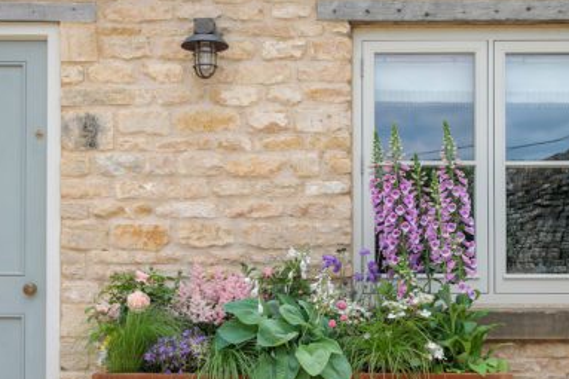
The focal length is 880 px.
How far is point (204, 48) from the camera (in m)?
4.668
